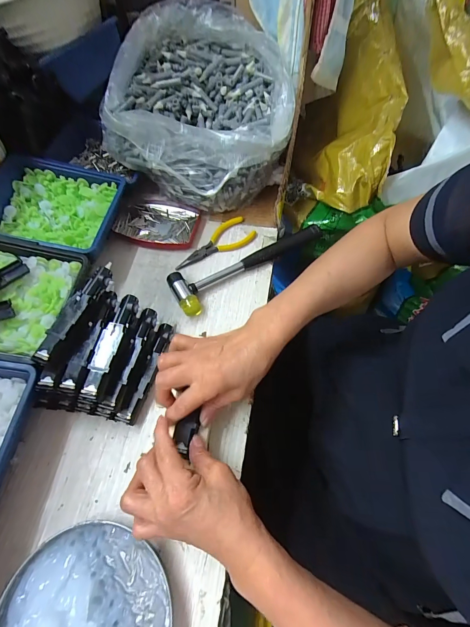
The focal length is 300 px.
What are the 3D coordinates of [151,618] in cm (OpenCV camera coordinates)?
(-7.2, 26.3, 26.2)

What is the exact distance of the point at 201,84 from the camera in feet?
1.557

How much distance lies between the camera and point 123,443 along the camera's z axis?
329 millimetres

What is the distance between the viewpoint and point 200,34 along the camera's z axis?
18.31 inches

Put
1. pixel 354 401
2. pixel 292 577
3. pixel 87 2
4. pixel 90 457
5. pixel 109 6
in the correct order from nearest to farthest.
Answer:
pixel 292 577
pixel 90 457
pixel 354 401
pixel 87 2
pixel 109 6

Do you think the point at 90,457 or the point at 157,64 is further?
the point at 157,64

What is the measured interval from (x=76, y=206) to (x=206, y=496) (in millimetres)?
416

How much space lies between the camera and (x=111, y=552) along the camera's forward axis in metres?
0.284

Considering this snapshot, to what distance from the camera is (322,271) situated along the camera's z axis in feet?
1.071

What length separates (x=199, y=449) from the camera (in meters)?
0.285

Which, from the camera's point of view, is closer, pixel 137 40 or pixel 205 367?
pixel 205 367

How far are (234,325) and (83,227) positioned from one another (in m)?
0.258

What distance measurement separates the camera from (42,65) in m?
0.438

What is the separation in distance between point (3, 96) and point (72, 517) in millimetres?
491

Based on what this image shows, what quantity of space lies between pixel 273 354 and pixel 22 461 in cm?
28.8

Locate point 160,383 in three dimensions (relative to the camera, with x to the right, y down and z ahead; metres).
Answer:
(-0.071, 0.066, 0.288)

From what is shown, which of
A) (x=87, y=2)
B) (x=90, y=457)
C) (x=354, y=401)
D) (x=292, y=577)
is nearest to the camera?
(x=292, y=577)

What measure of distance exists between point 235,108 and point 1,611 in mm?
633

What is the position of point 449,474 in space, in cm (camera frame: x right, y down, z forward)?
(12.7, 9.6, 18.1)

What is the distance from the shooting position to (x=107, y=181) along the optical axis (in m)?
0.447

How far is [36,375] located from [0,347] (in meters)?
0.070

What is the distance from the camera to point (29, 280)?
37.1 cm

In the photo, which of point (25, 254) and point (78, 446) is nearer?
point (78, 446)
